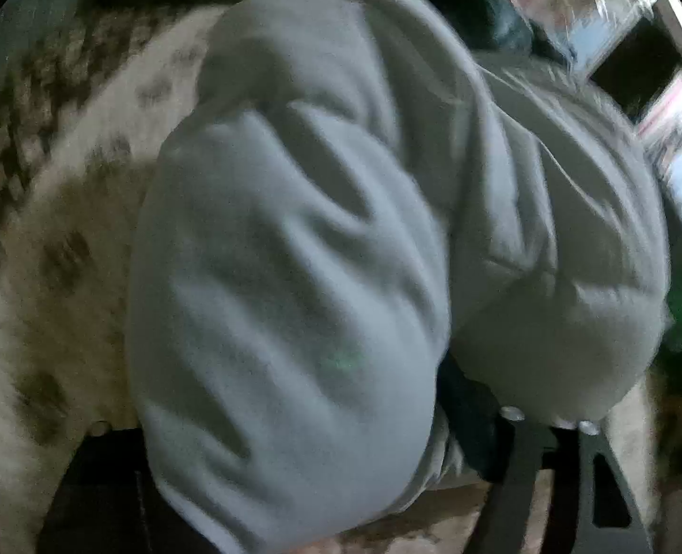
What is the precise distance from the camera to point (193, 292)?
58 mm

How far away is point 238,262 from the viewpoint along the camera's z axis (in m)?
0.060

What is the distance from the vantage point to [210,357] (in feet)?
0.183

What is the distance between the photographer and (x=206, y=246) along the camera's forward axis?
6.0cm
